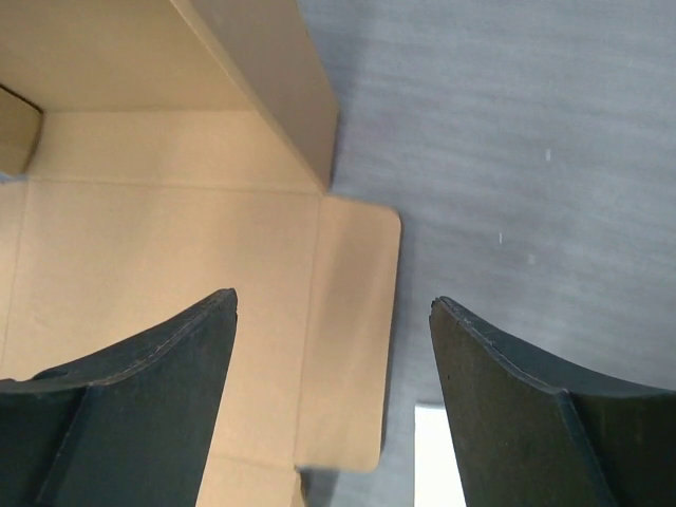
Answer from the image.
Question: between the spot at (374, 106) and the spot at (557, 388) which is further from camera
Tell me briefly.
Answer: The more distant is the spot at (374, 106).

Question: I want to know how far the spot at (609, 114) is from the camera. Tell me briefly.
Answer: Somewhere near 0.24 m.

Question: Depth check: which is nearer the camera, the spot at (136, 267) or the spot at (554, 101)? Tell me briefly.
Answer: Looks like the spot at (554, 101).

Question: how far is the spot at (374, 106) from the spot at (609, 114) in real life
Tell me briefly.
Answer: Close to 0.14 m.

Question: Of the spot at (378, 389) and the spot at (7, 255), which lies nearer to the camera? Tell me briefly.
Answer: The spot at (378, 389) is nearer the lens.

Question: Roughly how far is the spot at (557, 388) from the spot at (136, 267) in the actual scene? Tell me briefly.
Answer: 0.30 m

